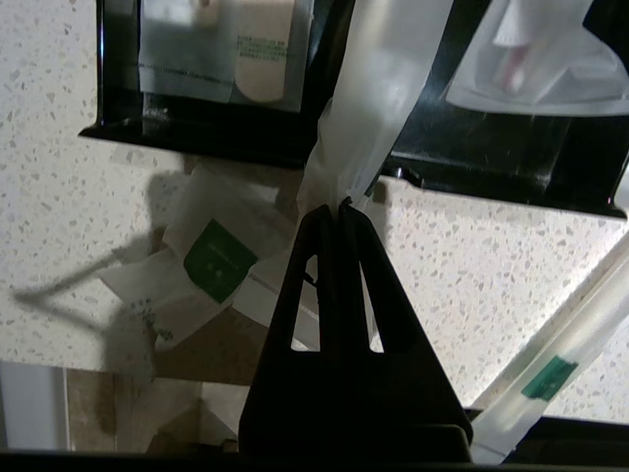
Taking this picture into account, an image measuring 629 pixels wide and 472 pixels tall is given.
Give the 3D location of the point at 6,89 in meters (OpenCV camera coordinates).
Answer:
(-0.145, -0.069, 0.195)

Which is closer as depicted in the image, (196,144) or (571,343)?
(196,144)

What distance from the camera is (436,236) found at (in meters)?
0.222

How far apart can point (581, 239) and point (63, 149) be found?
264mm

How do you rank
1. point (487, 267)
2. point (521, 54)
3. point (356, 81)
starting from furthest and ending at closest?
1. point (487, 267)
2. point (521, 54)
3. point (356, 81)

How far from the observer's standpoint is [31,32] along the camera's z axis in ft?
0.615

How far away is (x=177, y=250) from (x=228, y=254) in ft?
0.075

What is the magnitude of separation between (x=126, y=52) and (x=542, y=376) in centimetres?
25.8

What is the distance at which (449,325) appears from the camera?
9.24 inches

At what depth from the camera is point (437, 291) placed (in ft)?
0.753

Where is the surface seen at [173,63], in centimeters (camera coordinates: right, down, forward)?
(-5.9, -7.3, 17.8)

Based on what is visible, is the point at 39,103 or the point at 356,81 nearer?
the point at 356,81

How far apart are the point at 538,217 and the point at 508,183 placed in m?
0.031

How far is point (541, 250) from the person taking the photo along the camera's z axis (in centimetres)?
22.4

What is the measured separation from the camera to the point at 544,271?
0.745 feet

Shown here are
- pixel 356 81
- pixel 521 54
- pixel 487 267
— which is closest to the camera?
pixel 356 81

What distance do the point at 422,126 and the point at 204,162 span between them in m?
0.103

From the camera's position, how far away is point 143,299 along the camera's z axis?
0.184m

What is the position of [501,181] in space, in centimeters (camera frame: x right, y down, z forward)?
(8.8, -2.5, 20.4)

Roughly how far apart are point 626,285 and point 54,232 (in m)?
0.294

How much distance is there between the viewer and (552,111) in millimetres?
176

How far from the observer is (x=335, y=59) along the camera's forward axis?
18.6 centimetres
